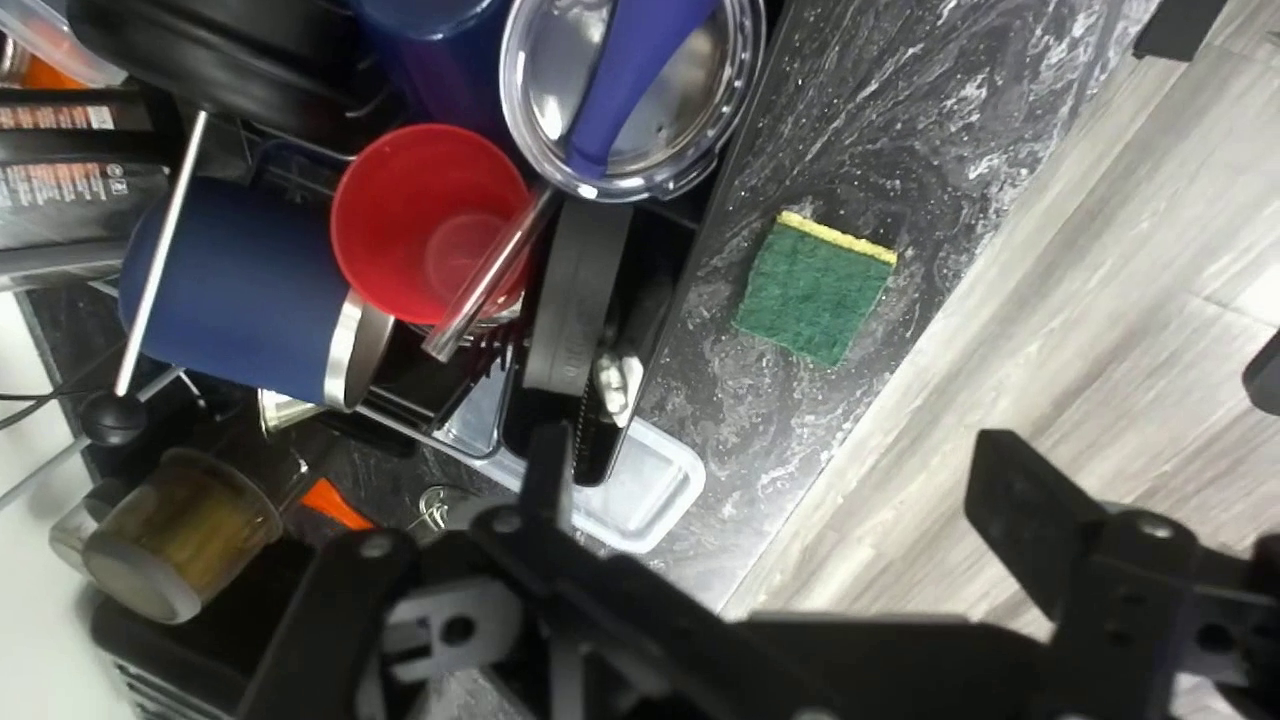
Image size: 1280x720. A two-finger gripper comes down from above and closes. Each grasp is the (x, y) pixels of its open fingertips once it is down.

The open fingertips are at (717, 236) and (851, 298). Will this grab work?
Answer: No

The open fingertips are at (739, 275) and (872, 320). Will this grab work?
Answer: Yes

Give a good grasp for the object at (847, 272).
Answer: [[740, 256], [881, 313]]

